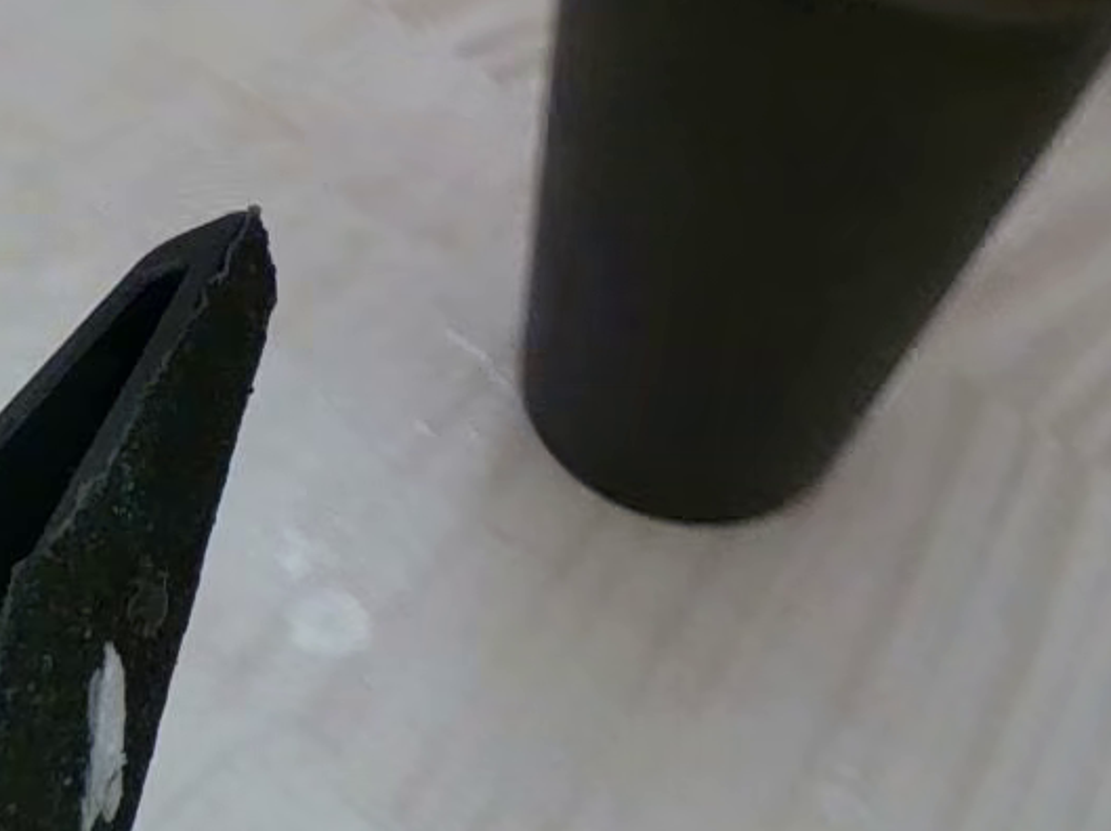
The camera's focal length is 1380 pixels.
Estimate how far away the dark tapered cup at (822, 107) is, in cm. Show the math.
Actual size ≈ 7.1 cm
Endpoints: (552, 79), (1053, 132)
Size in pixels = √((1053 - 552)² + (132 - 79)²) = 504 px
Distance from the camera = focal length · actual size / size in pixels = 1380 · 7.1 / 504 = 19.4 cm
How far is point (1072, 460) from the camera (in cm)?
27.5
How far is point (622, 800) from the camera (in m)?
0.21
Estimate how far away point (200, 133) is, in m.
0.28
